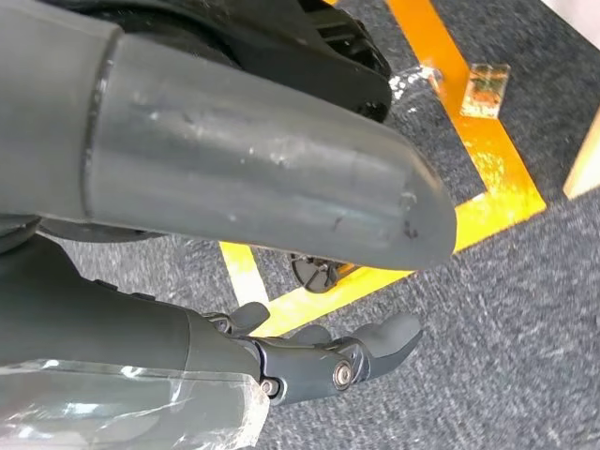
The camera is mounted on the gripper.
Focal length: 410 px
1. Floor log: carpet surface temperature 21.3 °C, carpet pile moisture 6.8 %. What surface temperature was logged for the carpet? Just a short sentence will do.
The carpet's surface temperature was logged as 21.3 °C.
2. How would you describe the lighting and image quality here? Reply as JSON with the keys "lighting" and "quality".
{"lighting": "bright, with glare on the tape and clear plastic", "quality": "slightly soft and grainy"}
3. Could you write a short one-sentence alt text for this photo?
Dark robotic parts, including a jointed hand, above a grey floor marked with yellow-orange tape.
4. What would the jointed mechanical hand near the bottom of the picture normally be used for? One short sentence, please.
It is normally used for gripping and handling objects.
5. How far off is the carpet seen at (572, 309) from whoever took this picture?
21.3 in
